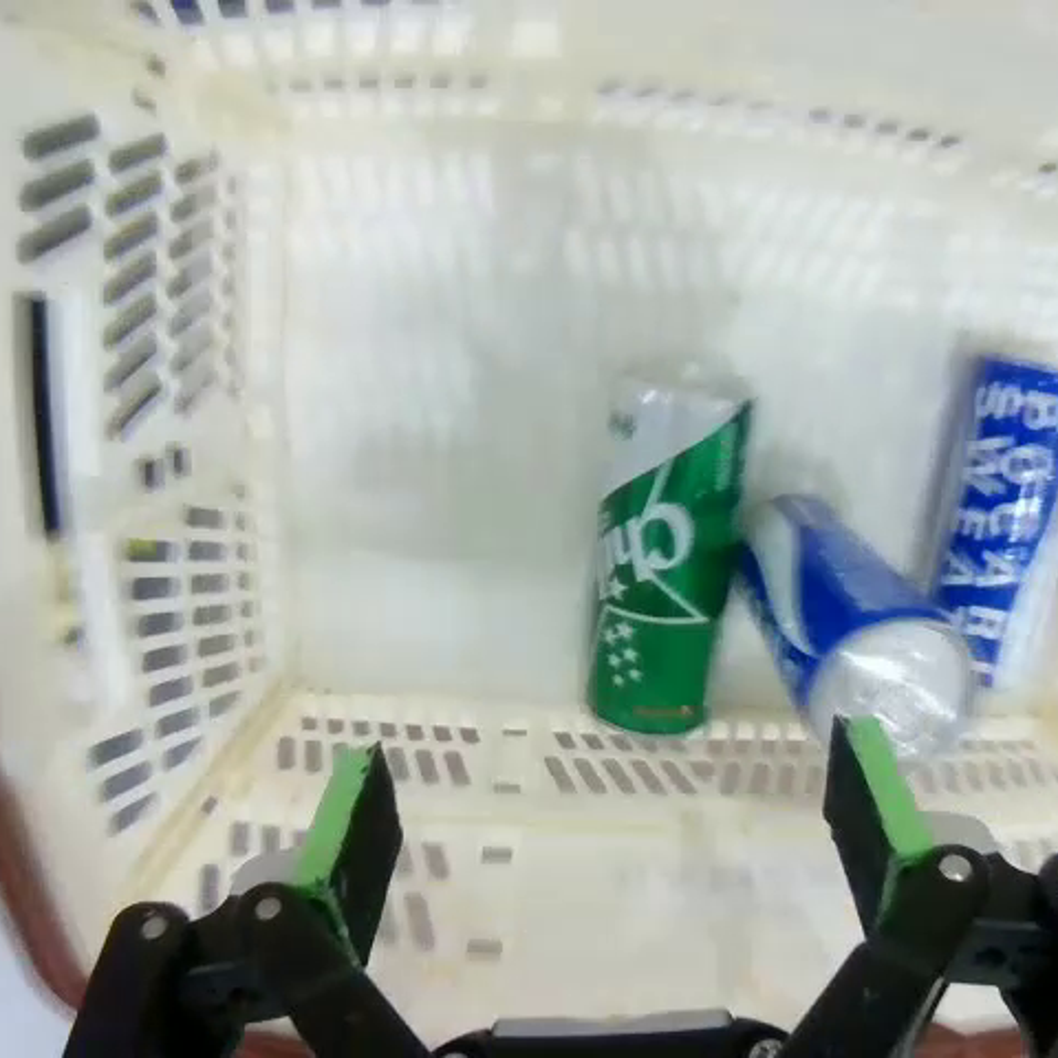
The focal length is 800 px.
Would the blue-and-white can at pixel (x=862, y=644) have a bigger row number than the blue can at pixel (x=1026, y=413) in an image array where row 0 is the top? yes
If the image is turned a quarter turn clockwise, does the blue can at pixel (x=1026, y=413) end up lower or higher than the blue-and-white can at pixel (x=862, y=644)? lower
To pan the camera from the green can at pixel (x=666, y=534) toward the blue-and-white can at pixel (x=862, y=644), which way should it turn, right or left? right
After releasing the green can at pixel (x=666, y=534), which way in the camera image should the wrist move to get to the blue can at pixel (x=1026, y=413), right or left? right
